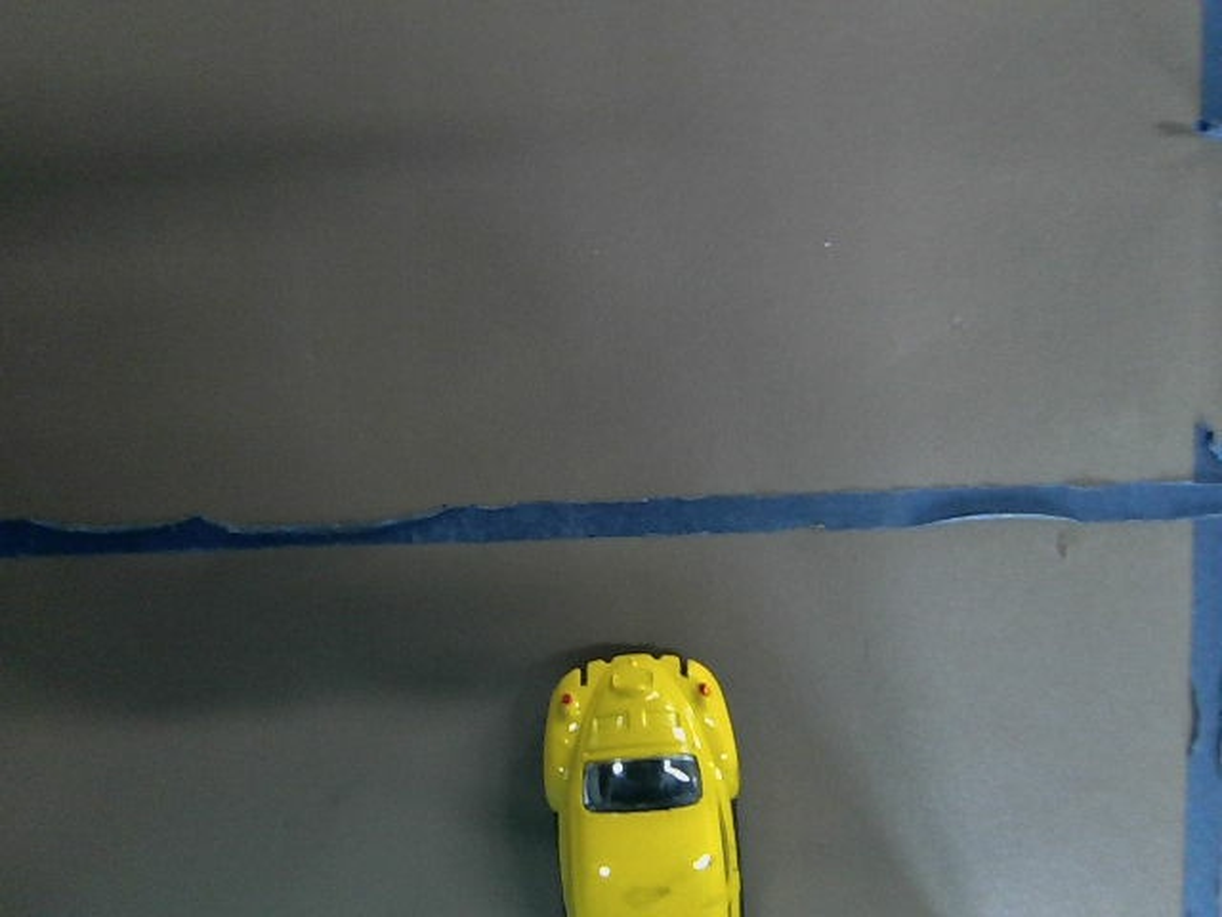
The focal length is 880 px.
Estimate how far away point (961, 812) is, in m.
0.231
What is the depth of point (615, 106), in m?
0.213
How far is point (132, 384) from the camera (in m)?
0.221
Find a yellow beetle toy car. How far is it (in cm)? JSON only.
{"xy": [638, 736], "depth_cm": 20.0}
